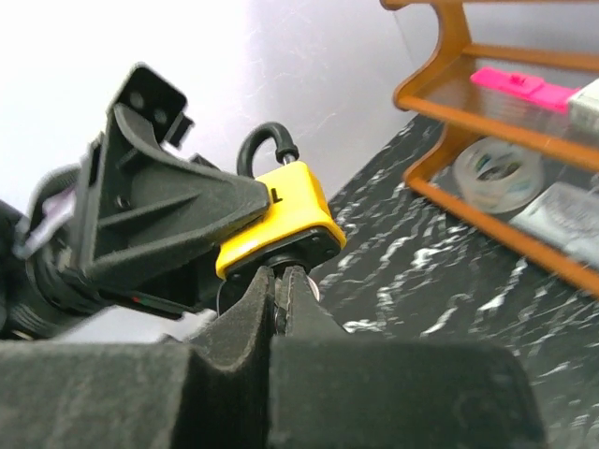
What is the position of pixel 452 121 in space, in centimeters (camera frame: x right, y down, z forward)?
(19.3, -13.0, 50.9)

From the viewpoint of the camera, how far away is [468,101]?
524mm

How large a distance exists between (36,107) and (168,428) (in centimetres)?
64.8

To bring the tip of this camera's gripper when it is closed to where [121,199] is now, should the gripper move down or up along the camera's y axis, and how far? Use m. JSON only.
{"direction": "up", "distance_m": 0.031}

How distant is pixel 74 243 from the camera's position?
17.9 centimetres

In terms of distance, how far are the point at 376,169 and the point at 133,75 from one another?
597mm

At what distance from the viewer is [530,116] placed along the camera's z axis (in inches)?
17.41

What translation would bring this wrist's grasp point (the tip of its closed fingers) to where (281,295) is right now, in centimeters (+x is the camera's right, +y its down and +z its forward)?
(0.1, 0.1, -3.4)

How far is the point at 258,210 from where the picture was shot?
0.488ft

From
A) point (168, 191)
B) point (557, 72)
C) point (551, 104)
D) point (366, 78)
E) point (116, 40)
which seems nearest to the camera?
point (168, 191)

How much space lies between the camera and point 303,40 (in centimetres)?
71.4

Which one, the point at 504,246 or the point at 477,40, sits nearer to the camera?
the point at 504,246

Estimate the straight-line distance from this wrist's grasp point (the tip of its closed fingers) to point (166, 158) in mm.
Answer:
80

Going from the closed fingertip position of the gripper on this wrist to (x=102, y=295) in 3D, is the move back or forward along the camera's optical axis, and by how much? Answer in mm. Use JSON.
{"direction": "forward", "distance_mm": 28}

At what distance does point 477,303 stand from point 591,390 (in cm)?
14.5

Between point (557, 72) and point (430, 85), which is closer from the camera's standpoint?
point (557, 72)

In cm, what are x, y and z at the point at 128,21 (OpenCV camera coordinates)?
(-24.1, -28.6, 57.4)

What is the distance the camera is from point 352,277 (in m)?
0.64

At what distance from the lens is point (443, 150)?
669 millimetres

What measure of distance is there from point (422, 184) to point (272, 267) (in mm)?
556

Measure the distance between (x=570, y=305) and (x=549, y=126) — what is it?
19.7cm

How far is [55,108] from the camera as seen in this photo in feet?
1.84

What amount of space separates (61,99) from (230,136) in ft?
0.84

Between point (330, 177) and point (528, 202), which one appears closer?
point (528, 202)

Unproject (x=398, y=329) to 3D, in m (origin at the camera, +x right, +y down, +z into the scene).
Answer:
(0.131, 0.139, 0.533)

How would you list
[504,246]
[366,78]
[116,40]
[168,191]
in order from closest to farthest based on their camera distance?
1. [168,191]
2. [504,246]
3. [116,40]
4. [366,78]

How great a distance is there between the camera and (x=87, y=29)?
55.2cm
